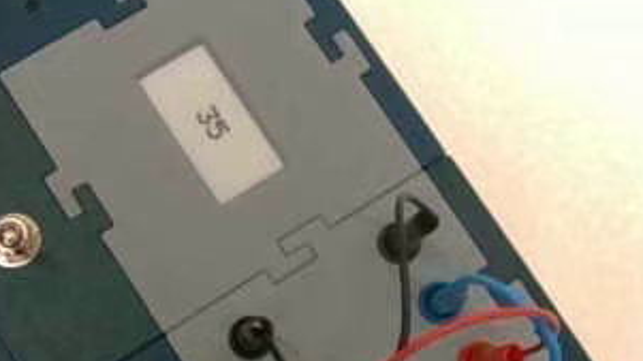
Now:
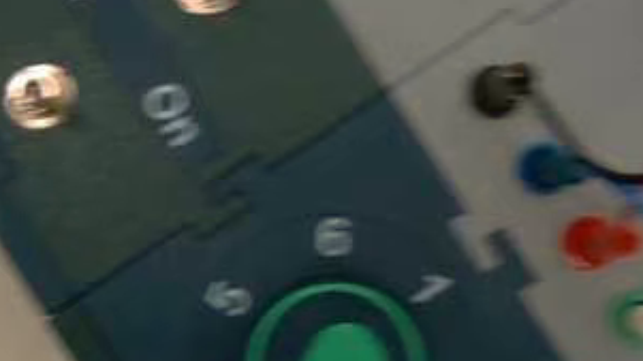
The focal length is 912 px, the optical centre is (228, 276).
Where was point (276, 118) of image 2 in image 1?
[68, 356]
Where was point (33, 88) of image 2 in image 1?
out of view
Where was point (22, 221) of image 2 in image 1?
out of view
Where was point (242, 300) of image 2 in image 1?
out of view
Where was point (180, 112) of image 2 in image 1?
out of view
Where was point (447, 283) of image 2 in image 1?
out of view
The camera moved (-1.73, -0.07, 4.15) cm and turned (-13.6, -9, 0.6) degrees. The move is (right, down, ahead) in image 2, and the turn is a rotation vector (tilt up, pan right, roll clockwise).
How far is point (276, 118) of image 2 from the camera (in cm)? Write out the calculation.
In image 1: (68, 356)
Lens distortion: small
With the camera's turn undone = (68, 356) rotated by (13.6, 9, -0.6) degrees = (213, 139)
Disparity in x = 213 - 276 = -63 px
Pixels from centre = 213 - 228 = -15 px
Depth = (focal length * move right - pixels from centre * move ahead) / disparity = (912 * (-1.73) - (-15) * 4.15) / (-63) = (-1577.76 - (-62.25)) / (-63) = -1515.51 / (-63) = 24.1 cm
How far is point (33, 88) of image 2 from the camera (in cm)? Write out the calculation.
In image 1: out of view, so can't triangulate
Depth by eye ≈ 24.0 cm
